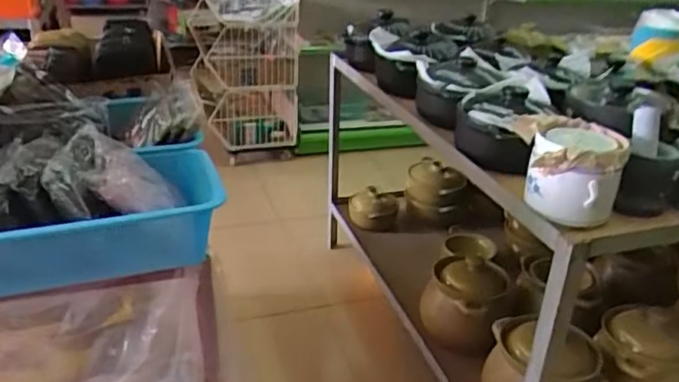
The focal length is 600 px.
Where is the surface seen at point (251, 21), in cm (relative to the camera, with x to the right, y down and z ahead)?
(-39.5, -76.5, 269.6)

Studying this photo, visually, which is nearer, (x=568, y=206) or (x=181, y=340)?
(x=568, y=206)

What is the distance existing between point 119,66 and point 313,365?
100.6 centimetres

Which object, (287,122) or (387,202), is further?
(287,122)

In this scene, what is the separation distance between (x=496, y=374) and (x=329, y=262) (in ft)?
2.890

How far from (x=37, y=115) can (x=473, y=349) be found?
41.28 inches

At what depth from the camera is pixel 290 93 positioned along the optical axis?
2608mm

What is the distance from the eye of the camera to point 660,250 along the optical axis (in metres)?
1.432

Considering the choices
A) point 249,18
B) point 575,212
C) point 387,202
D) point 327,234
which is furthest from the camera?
point 249,18

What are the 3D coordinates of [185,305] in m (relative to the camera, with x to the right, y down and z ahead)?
(-0.322, 0.239, 1.248)

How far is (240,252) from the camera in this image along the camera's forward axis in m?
2.104

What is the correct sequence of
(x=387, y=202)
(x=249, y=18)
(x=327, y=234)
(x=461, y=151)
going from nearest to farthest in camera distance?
1. (x=461, y=151)
2. (x=387, y=202)
3. (x=327, y=234)
4. (x=249, y=18)

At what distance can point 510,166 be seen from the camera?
1085mm

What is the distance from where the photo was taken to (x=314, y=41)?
99.41 inches

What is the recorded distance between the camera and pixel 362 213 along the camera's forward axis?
192.9cm

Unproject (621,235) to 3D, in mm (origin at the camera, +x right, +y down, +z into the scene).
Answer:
(438, 68, 927)

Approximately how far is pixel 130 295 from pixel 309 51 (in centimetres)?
144.7

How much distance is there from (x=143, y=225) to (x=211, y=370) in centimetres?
25.9

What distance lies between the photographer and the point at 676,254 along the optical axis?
1.420m

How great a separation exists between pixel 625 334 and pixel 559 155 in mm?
590

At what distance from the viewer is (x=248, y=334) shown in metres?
1.821

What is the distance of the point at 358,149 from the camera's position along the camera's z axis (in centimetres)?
274.7

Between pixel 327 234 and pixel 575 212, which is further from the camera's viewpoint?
pixel 327 234
